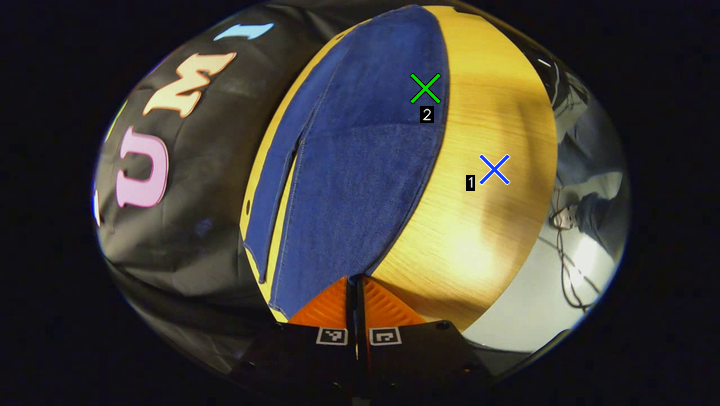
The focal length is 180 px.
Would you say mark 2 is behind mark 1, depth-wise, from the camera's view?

yep

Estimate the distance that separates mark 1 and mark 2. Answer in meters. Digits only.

0.098

